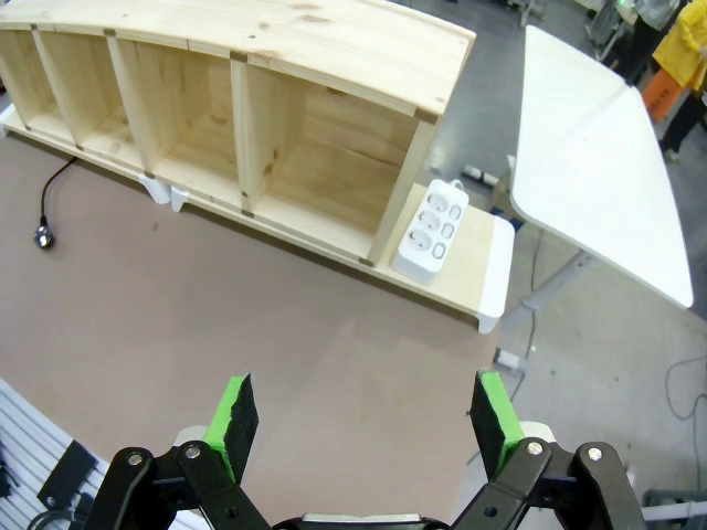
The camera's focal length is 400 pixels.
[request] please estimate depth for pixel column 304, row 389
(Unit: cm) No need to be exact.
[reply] Around 53 cm.
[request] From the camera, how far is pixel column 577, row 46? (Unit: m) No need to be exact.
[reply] The camera is 3.50 m from pixel column 577, row 46.
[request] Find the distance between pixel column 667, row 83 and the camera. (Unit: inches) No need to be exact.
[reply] It's 87 in away.
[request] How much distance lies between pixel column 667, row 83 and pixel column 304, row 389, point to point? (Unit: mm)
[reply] Close to 3534 mm.
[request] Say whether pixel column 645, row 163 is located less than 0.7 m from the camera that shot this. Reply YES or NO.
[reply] NO
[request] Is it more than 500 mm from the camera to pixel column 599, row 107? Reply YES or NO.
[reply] YES
